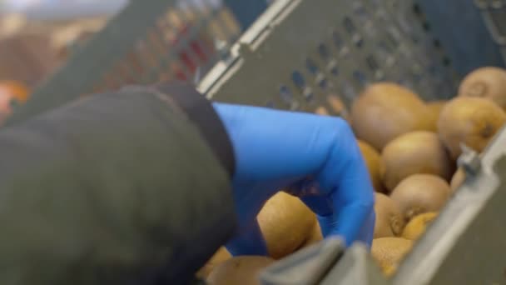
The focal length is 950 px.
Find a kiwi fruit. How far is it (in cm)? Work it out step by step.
Location: (387, 113)
Edges: (351, 120), (426, 107)
Apparent size = sqrt((426 - 351)^2 + (120 - 107)^2) = 76 px
Real size ≈ 7.0 cm
Depth = focal length * real size / apparent size = 950 * 7.0 / 76 = 87.5 cm
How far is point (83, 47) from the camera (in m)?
1.066
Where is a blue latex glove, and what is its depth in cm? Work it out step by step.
Location: (298, 172)
Edges: (213, 105), (373, 215)
Apparent size = sqrt((373 - 213)^2 + (215 - 105)^2) = 194 px
Real size ≈ 12.5 cm
Depth = focal length * real size / apparent size = 950 * 12.5 / 194 = 61.2 cm
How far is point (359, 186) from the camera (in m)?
0.628
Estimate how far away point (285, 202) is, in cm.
71.2
